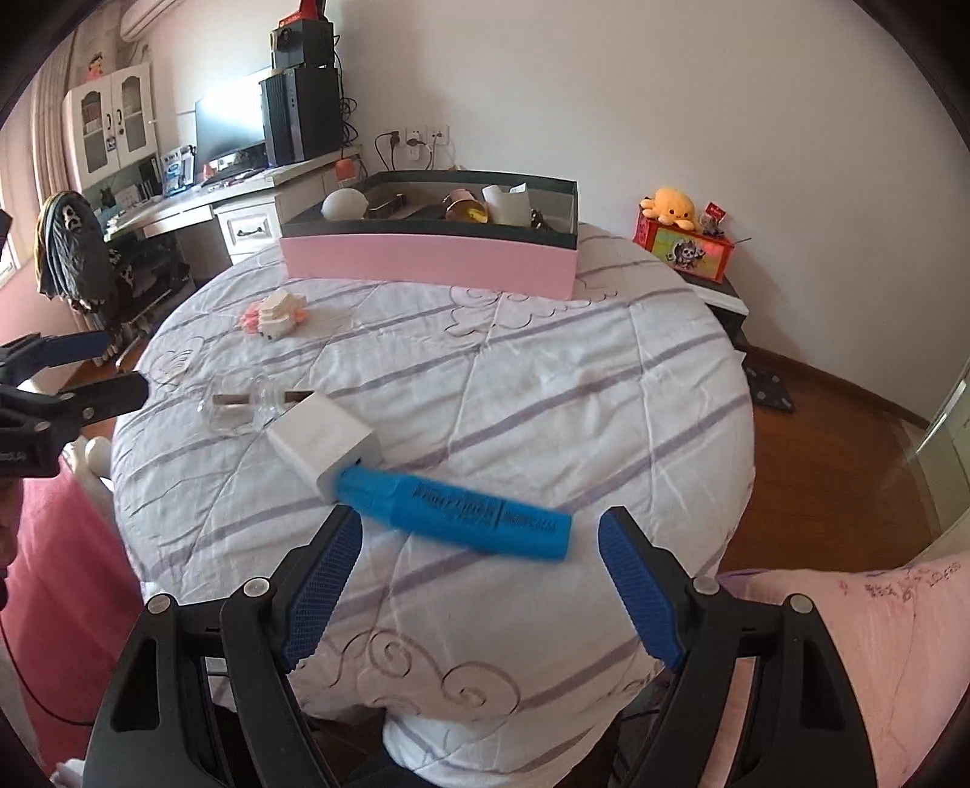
the blue highlighter at 416,504 est. width: 0.023 metres
